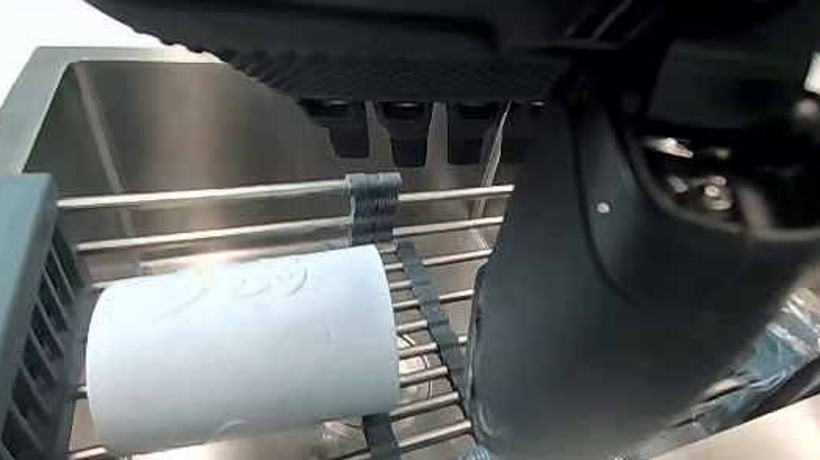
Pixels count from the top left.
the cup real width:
7 cm
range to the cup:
19 cm
